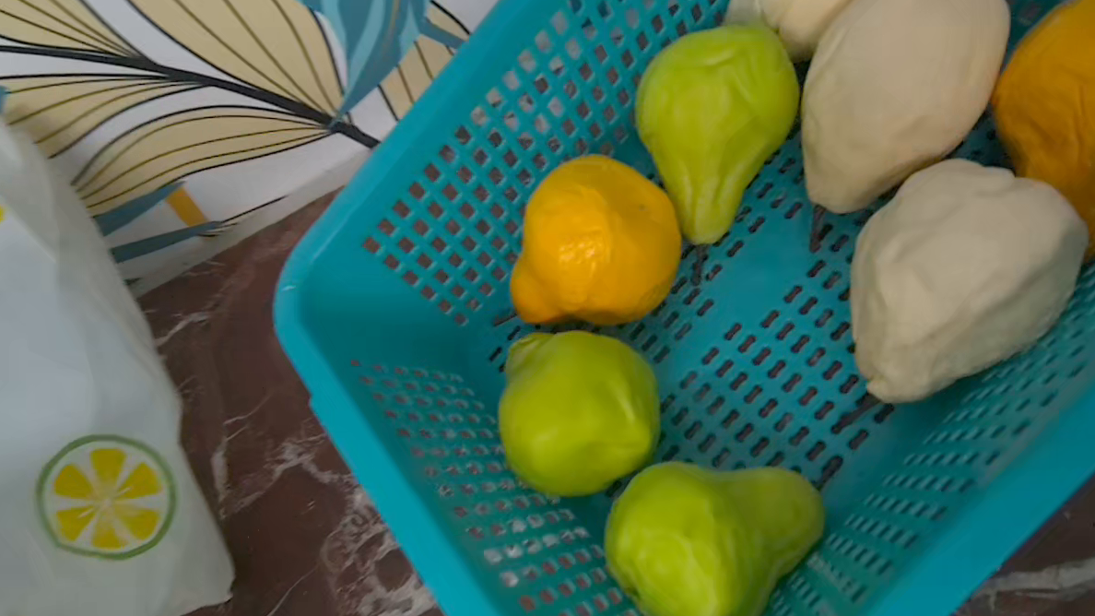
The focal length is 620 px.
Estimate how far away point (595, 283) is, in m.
0.276
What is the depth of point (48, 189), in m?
0.372
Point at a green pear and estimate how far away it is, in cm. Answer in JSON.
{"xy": [708, 535], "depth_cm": 22.3}
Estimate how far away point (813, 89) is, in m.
0.263
